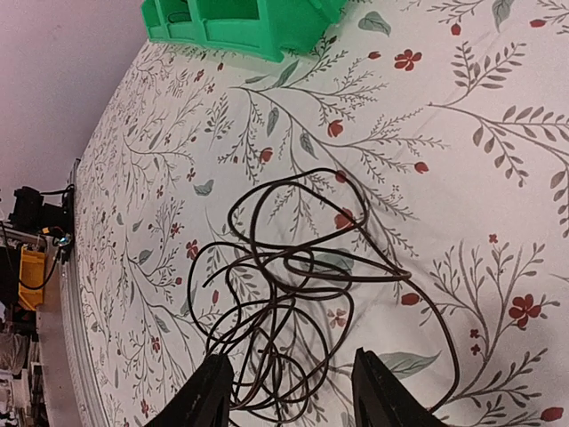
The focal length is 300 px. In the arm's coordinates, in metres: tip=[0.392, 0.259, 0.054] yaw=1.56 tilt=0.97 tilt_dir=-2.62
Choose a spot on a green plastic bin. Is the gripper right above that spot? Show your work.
Green plastic bin: pixel (258, 27)
Where the gripper would land: (353, 349)
Offset right in the image ≈ -0.023 m
Offset up in the image ≈ 0.195 m
Image right, in the arm's axes = (cos(yaw), sin(yaw)) = (cos(1.56), sin(1.56)) = (0.011, 1.000)
Image up, in the arm's axes = (-sin(yaw), cos(yaw)) = (-1.000, 0.011)
Move = offset right × image right + offset up × image up = -0.023 × (0.011, 1.000) + 0.195 × (-1.000, 0.011) = (-0.195, -0.021) m
Target = tip + move = (0.392, 0.259) + (-0.195, -0.021) = (0.197, 0.238) m
Length of the move = √((-0.195)² + (-0.021)²) = 0.196 m
Lined up (within 0.02 m)? 0.196 ≥ 0.02, so no
